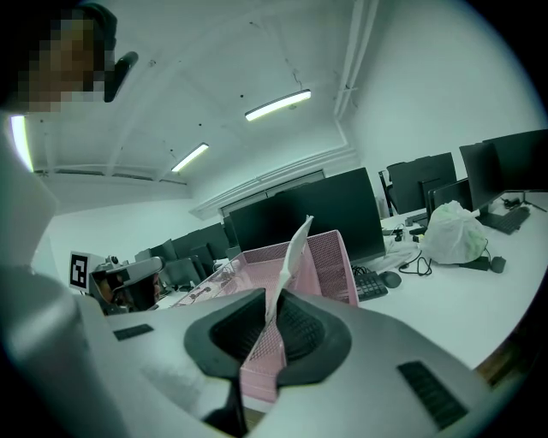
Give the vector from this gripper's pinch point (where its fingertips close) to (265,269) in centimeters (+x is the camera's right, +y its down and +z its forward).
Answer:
(-2.0, 9.7, 27.0)

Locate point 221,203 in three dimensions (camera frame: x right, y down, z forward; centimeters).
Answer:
(-167.8, -55.3, 387.0)

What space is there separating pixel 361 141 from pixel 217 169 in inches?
154.85

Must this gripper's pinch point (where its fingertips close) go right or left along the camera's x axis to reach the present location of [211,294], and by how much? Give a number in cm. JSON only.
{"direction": "left", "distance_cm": 13.8}

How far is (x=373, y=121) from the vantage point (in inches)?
66.61

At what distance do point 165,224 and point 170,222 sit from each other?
0.17 metres

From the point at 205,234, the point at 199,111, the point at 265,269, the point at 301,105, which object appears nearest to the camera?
the point at 265,269

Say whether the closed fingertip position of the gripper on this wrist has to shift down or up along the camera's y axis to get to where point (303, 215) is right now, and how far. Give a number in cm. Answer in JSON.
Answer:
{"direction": "up", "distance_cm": 7.2}

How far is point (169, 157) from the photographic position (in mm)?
2606

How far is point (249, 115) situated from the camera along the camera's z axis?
1801 mm

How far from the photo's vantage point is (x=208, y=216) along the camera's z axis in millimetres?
4172

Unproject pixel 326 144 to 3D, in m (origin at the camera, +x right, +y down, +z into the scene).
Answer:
(1.285, -1.896, 2.788)

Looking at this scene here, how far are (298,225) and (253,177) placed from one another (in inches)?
122.24

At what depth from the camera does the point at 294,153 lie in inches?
118.25

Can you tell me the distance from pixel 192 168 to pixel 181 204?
1.21 m

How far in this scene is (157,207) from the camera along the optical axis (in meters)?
2.83

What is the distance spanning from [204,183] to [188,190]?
0.79m

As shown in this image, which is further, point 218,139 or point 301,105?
point 218,139

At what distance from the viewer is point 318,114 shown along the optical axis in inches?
102.49

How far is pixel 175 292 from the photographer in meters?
0.84

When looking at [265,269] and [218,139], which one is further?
[218,139]

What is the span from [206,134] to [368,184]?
132.69 inches

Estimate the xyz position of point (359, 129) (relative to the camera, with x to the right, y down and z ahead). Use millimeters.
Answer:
(1934, -2090, 2273)

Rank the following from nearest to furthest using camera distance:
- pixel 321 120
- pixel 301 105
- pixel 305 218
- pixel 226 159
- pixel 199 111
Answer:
1. pixel 305 218
2. pixel 199 111
3. pixel 301 105
4. pixel 321 120
5. pixel 226 159

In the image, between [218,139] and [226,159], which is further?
[226,159]

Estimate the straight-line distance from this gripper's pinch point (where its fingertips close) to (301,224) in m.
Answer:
0.34

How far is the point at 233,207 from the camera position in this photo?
4021mm
